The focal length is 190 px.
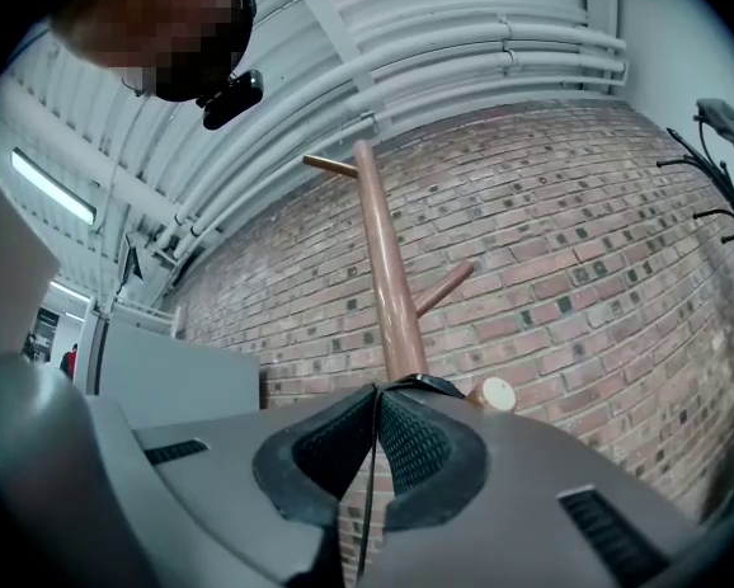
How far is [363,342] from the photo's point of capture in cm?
55.0

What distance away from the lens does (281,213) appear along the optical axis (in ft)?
3.518

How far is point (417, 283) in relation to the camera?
540 millimetres

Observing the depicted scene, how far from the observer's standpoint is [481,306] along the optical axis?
1.444 ft

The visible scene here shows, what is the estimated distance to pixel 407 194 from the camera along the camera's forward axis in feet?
2.237

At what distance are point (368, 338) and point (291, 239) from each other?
2.170 feet

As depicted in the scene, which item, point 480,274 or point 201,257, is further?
point 201,257

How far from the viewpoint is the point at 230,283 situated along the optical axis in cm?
106.4

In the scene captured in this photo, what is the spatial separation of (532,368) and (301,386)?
25.96 inches

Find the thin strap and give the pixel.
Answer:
[429,382]

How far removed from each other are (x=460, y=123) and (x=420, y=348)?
1.168 metres

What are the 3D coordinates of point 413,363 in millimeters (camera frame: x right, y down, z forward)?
(37, 57, 148)

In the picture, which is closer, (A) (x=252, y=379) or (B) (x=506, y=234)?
(B) (x=506, y=234)

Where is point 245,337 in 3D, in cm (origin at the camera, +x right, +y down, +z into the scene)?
(-56.9, 20.4, 81.1)

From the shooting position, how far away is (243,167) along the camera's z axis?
3.653ft

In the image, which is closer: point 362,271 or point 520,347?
point 520,347

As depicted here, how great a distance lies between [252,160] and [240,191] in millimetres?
321

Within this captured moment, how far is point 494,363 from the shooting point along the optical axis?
1.259 ft
